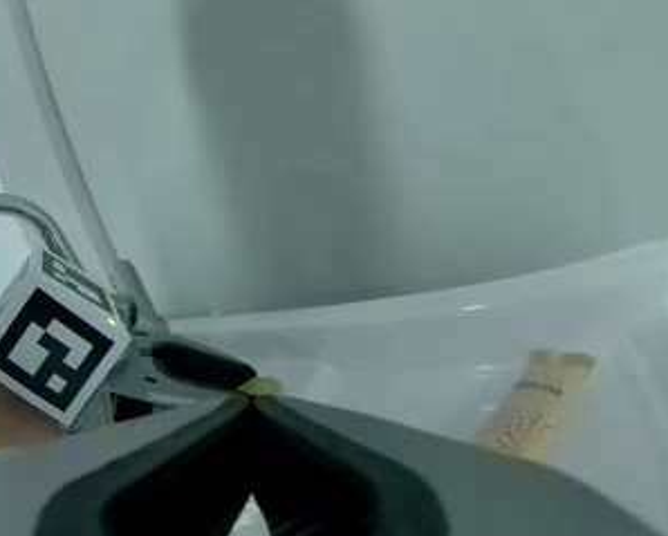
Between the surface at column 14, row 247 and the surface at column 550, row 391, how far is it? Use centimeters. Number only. 77.9
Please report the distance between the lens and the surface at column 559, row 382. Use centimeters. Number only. 19.2
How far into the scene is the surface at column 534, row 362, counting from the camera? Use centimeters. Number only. 22.4
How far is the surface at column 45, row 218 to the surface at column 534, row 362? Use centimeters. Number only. 44.2
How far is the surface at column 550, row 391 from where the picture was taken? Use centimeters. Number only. 19.0
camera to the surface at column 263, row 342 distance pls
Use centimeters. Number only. 32.8
